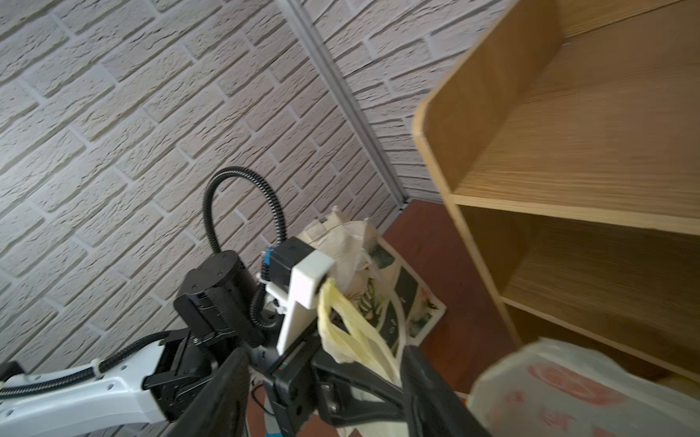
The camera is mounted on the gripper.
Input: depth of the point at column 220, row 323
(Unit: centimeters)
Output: 23.8 centimeters
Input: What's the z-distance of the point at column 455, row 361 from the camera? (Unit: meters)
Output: 0.478 meters
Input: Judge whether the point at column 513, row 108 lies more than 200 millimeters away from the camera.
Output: yes
